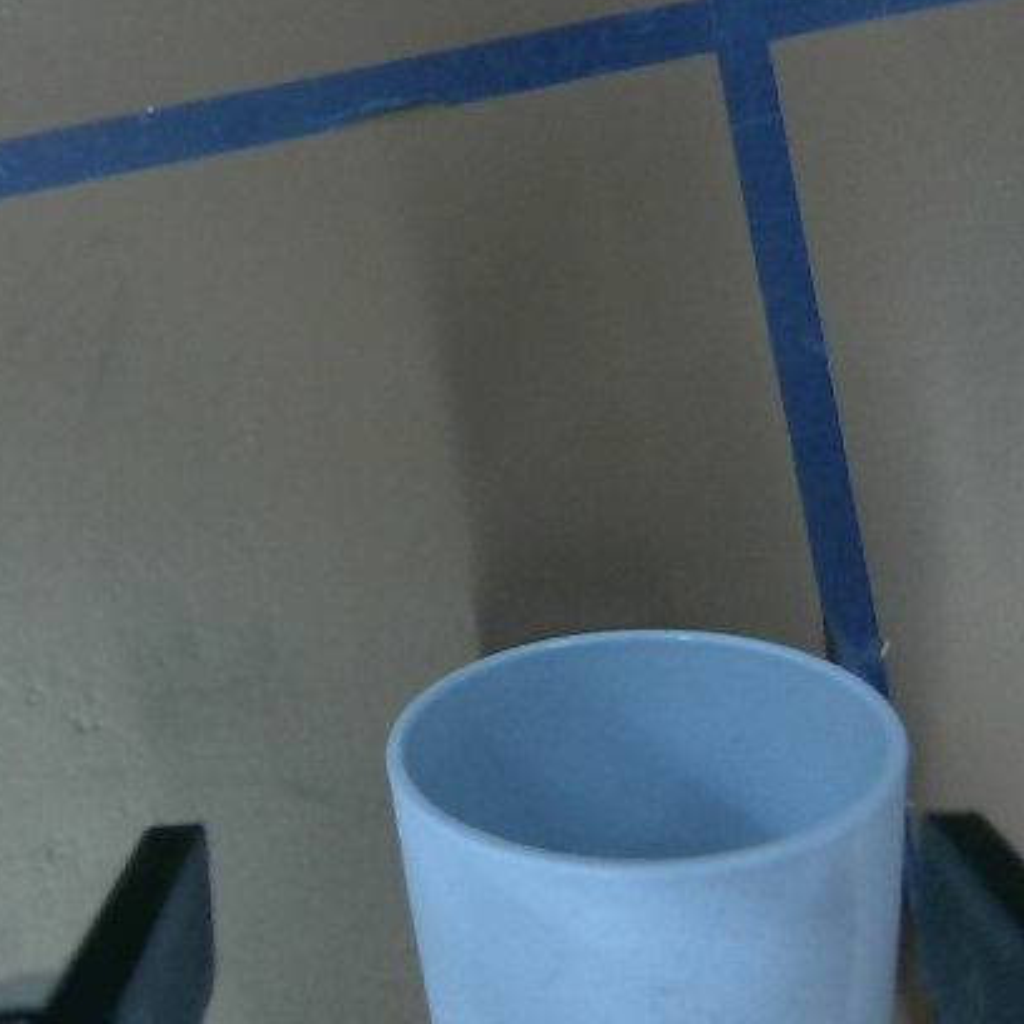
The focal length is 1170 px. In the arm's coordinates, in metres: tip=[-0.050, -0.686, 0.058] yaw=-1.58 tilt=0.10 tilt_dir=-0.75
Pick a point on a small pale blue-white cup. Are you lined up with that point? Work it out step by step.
Small pale blue-white cup: pixel (646, 892)
Spot straight below the gripper: (556, 844)
Error right in the picture ≈ 0.009 m
Error up in the picture ≈ 0.000 m
Picture right, in the arm's axes = (cos(yaw), sin(yaw)) = (cos(-1.58), sin(-1.58)) = (-0.009, -1.000)
Picture up, in the arm's axes = (-sin(yaw), cos(yaw)) = (1.000, -0.009)
Move = error right * picture right + error up * picture up = 0.009 * (-0.009, -1.000) + 0.000 * (1.000, -0.009) = (0.000, -0.009) m
Goal = tip + move = (-0.050, -0.686) + (0.000, -0.009) = (-0.050, -0.695) m
Distance to move = sqrt(0.000^2 + (-0.009)^2) = 0.009 m
Lined up (within 0.02 m)? 0.009 < 0.02, so yes
